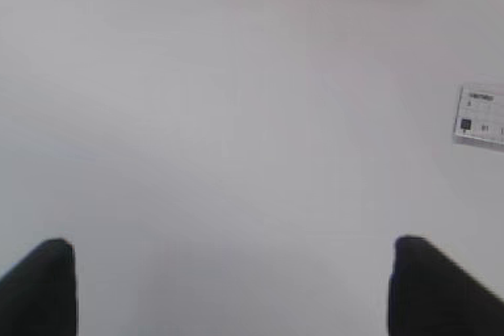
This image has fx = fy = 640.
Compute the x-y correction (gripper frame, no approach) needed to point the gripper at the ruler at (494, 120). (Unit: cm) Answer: right: 13.4 cm; down: 4.8 cm
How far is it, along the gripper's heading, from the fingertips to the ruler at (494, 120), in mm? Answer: about 206 mm
